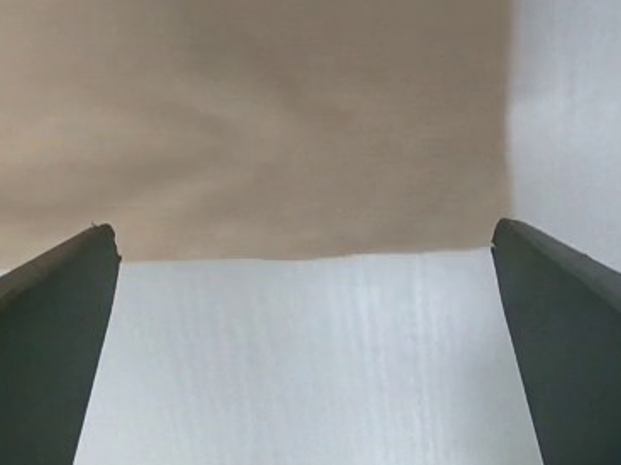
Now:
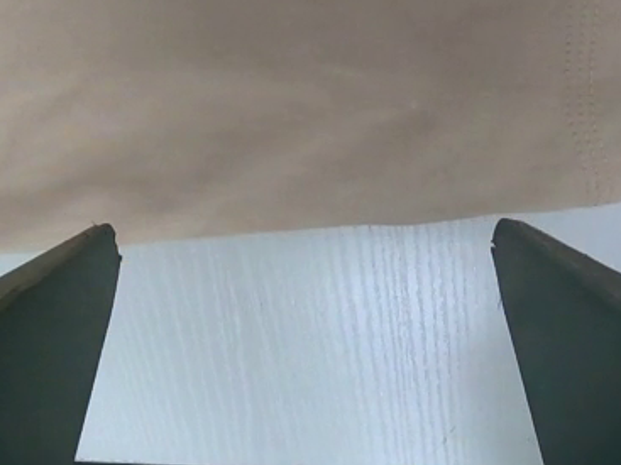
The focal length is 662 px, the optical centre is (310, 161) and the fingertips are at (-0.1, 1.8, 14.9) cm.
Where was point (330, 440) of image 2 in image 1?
[331, 453]
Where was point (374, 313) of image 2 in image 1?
[379, 327]
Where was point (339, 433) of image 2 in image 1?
[340, 447]
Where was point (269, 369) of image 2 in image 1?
[271, 382]
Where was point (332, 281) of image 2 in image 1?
[337, 294]
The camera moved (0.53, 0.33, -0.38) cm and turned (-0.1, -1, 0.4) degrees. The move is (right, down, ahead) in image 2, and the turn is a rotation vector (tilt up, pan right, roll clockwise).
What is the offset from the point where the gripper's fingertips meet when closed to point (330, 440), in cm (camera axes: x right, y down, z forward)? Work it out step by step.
Match in image 1: (331, 453)
Lens distortion: small, but the parallax is too slight for a reliable depth
Estimated depth ~ 26.4 cm
Right of the camera = (x - centre x) * depth / focal length = (330 - 310) * 26.4 / 662 = 0.8 cm
Down from the camera = (y - centre y) * depth / focal length = (440 - 161) * 26.4 / 662 = 11.1 cm
Offset = (right, down, depth) - fingertips = (0.8, 11.1, 26.4) - (-0.1, 1.8, 14.9) = (0.9, 9.3, 11.5) cm
If I closed now, would that point be between the fingertips? no
